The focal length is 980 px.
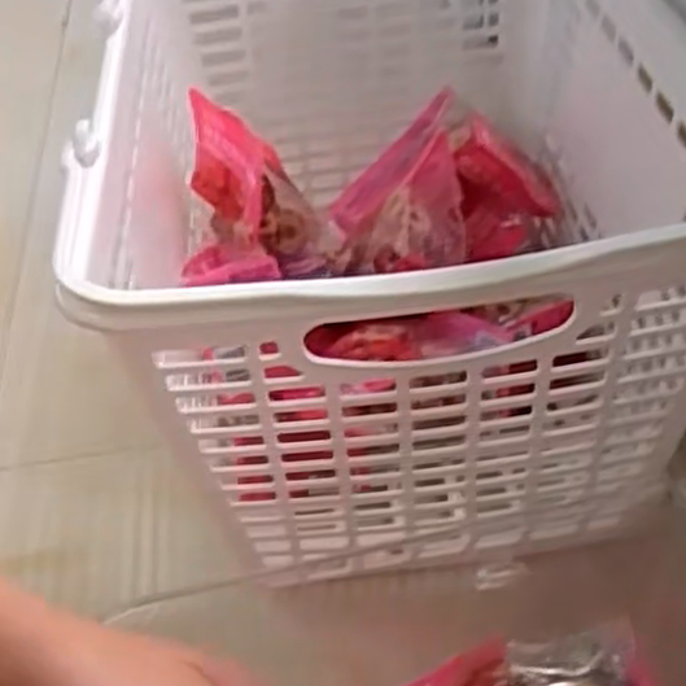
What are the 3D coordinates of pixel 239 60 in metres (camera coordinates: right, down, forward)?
(-0.075, -0.200, 0.726)

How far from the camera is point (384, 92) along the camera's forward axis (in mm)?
745

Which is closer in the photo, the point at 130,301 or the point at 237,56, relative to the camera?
the point at 130,301

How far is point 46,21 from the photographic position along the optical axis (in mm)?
1246

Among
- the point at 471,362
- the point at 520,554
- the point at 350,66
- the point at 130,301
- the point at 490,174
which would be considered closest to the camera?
the point at 130,301

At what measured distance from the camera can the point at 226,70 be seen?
72.6 cm

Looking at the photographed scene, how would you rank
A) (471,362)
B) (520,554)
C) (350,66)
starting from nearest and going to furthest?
(471,362), (520,554), (350,66)

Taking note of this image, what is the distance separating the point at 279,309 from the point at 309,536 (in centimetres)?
27.3

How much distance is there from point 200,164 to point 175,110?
97 mm

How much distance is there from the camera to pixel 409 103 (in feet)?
2.46

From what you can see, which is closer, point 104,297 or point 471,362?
point 104,297

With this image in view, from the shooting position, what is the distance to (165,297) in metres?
0.37

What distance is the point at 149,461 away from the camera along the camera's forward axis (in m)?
0.63

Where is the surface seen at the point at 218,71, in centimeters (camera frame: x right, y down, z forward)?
(-9.0, -19.3, 72.7)

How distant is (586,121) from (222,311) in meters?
0.37

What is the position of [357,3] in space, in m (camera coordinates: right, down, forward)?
(0.009, -0.234, 0.714)

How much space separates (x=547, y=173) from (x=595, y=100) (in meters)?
0.09

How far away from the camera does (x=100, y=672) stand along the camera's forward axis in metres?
0.30

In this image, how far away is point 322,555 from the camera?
0.62 m

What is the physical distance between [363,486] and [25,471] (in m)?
0.23

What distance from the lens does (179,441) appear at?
43.3 cm

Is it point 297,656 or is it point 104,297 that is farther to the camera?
point 297,656

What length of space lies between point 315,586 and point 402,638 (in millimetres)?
58
